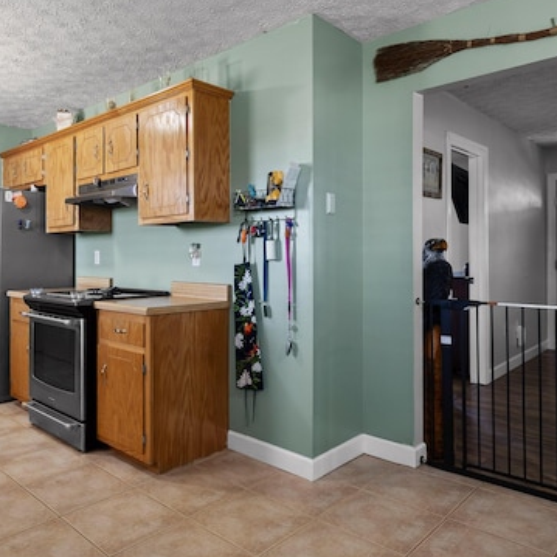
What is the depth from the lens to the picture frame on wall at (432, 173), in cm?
402.3
